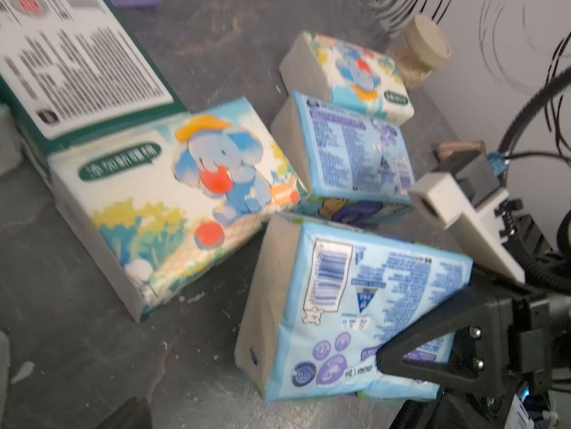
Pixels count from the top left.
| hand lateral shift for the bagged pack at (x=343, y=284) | Right by 2.6 centimeters |
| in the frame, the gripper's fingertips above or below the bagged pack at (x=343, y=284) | Below |
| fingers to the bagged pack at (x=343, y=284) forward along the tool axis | 7.6 centimeters |
